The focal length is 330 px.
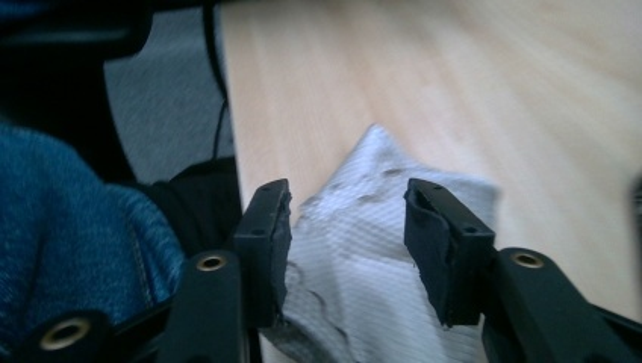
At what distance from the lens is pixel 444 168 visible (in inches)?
6.88

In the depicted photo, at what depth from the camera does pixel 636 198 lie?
160mm

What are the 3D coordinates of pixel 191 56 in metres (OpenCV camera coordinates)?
(-0.518, -0.502, 1.318)

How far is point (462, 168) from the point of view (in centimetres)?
17.4

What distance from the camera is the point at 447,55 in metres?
0.226

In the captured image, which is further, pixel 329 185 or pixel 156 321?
pixel 329 185

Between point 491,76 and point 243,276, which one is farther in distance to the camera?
point 491,76

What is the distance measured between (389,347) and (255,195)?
85mm

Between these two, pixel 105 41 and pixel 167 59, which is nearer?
pixel 105 41

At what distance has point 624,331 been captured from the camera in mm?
56

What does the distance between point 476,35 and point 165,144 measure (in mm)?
1037

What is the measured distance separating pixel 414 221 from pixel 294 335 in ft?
0.237

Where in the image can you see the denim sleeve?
[74, 256]

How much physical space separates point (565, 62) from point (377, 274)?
0.196 m

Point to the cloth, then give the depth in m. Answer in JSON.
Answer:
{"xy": [356, 265], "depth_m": 0.147}

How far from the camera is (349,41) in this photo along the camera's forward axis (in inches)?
9.37

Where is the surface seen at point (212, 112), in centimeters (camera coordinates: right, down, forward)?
(-37.4, -23.9, 114.3)

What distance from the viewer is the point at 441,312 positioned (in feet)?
0.249

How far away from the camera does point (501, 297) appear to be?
0.063 metres
